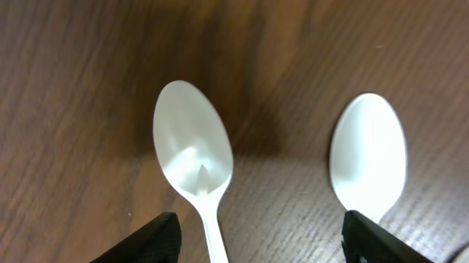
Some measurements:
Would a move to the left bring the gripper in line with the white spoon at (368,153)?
nope
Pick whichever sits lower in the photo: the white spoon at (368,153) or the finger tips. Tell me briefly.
The finger tips are lower in the photo.
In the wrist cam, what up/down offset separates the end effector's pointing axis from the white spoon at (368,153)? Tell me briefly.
It's 0.3 in up.
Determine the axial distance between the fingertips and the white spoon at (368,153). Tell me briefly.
1.8 in in the pointing direction.
